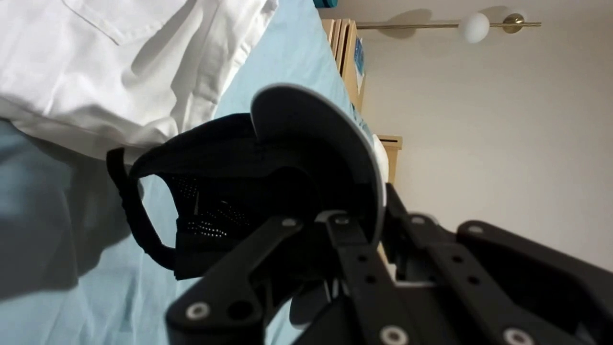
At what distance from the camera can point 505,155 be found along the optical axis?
6.025 ft

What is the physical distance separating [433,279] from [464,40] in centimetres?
225.4

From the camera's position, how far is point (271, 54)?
66.7 centimetres

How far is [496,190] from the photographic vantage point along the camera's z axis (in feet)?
5.956

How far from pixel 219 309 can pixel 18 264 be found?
269 millimetres

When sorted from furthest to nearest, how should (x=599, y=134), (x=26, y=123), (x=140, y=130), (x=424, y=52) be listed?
(x=424, y=52) > (x=599, y=134) > (x=140, y=130) > (x=26, y=123)

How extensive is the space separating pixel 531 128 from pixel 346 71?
1.012 metres

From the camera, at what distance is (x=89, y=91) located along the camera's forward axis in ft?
0.963

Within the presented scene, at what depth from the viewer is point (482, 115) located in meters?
1.915

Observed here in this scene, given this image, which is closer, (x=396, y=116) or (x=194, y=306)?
(x=194, y=306)

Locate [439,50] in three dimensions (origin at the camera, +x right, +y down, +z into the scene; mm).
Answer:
(773, -727, 2070)

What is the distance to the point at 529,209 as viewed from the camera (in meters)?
1.757

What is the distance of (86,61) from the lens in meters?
0.284

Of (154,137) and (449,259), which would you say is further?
(154,137)

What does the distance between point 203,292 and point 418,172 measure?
6.438 feet

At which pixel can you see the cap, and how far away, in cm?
(206, 148), 18.6 cm

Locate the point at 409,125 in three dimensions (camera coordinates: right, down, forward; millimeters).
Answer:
(582, -279, 2032)

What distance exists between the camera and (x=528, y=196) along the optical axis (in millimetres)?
1768
